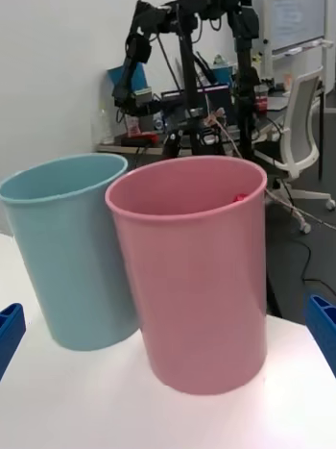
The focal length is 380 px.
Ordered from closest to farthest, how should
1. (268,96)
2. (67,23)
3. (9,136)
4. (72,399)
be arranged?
(72,399) → (9,136) → (67,23) → (268,96)

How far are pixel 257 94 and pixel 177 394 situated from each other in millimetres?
1968

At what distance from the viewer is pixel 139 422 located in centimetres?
39.9

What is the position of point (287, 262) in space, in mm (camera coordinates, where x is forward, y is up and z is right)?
(2036, -203, 638)

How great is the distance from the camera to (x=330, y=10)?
196.77 inches

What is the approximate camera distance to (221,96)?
1.893 m

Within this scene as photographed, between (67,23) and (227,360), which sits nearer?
(227,360)

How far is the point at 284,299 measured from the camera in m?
1.784

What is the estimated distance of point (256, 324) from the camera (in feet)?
1.307

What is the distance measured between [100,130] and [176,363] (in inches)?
69.25

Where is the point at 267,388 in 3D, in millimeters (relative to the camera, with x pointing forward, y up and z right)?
(415, -176, 107)

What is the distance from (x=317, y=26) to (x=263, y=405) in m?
4.482

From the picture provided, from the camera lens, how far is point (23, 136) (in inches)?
64.51

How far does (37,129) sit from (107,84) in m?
0.520

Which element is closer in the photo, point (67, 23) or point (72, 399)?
point (72, 399)

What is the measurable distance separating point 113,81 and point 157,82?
18.15 inches

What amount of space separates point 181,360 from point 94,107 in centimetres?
177.6

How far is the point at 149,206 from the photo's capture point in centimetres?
45.6

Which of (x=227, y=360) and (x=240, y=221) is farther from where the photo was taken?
(x=227, y=360)

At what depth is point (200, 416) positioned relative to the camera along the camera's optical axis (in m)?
0.396

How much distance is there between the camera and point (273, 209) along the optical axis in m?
2.613

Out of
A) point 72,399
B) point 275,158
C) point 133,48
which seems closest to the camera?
point 72,399

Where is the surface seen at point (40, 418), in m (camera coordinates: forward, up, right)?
(0.419, -0.212, -0.139)
